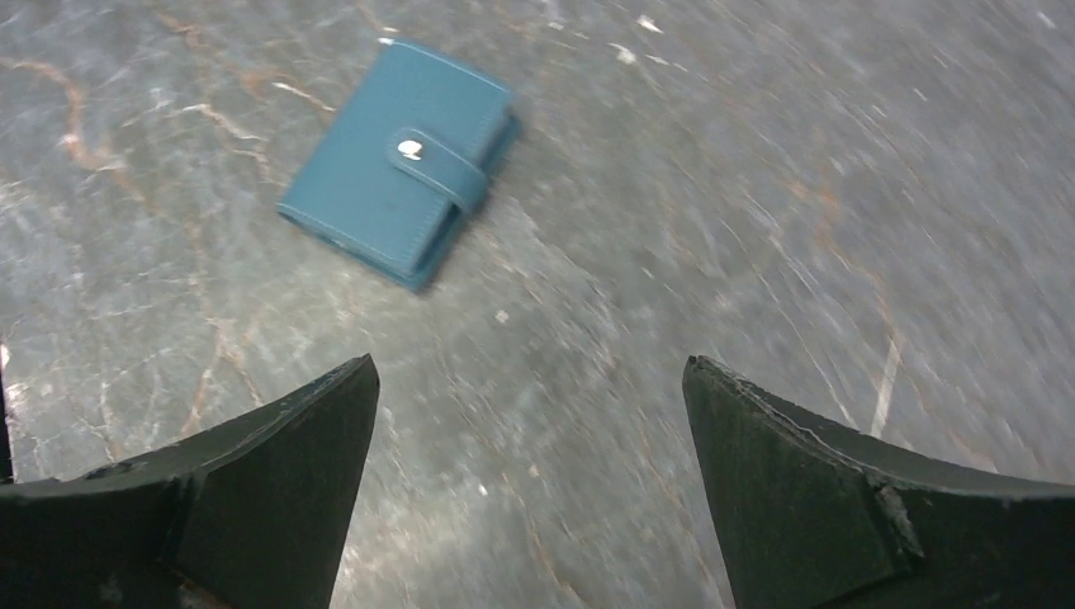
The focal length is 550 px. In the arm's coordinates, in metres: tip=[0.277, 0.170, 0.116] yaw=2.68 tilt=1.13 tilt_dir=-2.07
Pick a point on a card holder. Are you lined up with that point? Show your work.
Card holder: pixel (386, 193)
Where the gripper would land, going straight down: (513, 397)
Gap right in the image ≈ -0.059 m
Gap up in the image ≈ 0.089 m
Image right, in the arm's axes = (cos(yaw), sin(yaw)) = (cos(2.68), sin(2.68)) = (-0.895, 0.445)
Image up, in the arm's axes = (-sin(yaw), cos(yaw)) = (-0.445, -0.895)
Move = gap right * image right + gap up * image up = -0.059 * (-0.895, 0.445) + 0.089 * (-0.445, -0.895) = (0.013, -0.106) m
New position = tip + move = (0.277, 0.170) + (0.013, -0.106) = (0.290, 0.064) m
Length of the move = sqrt(0.013^2 + (-0.106)^2) = 0.107 m
Lined up (within 0.02 m)? 0.107 >= 0.02, so no
